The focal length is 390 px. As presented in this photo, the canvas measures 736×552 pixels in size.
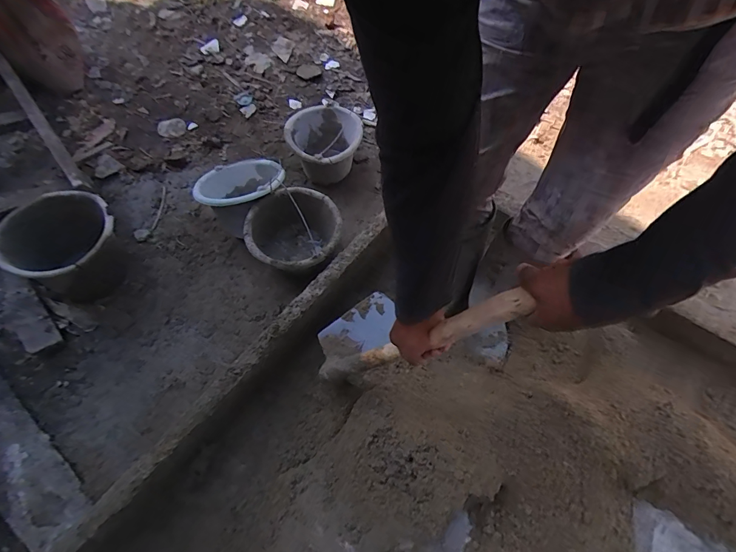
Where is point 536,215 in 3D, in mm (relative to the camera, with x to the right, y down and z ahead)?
(308, -112, 721)

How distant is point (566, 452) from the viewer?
693 millimetres

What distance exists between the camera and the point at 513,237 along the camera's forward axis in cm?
81.1

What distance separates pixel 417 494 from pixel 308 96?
1.459 m

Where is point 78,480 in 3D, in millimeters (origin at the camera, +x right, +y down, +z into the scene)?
(-681, 480, 926)

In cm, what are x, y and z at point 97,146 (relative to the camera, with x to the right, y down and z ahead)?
(-99.0, -47.5, 144.3)

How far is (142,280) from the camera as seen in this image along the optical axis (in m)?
1.154

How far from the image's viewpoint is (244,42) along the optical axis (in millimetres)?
1776

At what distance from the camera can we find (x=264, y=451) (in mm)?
960

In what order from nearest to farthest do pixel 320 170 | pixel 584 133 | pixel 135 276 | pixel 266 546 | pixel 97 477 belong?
1. pixel 584 133
2. pixel 266 546
3. pixel 97 477
4. pixel 135 276
5. pixel 320 170

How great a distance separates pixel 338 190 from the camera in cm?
134.1

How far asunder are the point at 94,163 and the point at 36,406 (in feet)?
2.726

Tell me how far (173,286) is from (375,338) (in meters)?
0.620

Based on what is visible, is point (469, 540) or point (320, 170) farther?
point (320, 170)

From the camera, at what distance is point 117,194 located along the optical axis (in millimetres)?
1320

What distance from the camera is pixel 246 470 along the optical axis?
3.134 feet

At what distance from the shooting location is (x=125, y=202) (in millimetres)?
1293

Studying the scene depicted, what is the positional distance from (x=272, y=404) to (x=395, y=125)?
0.807 meters

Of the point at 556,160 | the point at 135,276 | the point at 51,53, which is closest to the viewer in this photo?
the point at 556,160

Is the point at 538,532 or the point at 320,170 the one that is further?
the point at 320,170

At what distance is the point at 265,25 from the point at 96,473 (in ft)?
6.102

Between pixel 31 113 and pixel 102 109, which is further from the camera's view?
pixel 102 109

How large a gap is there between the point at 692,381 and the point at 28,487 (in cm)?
157.0
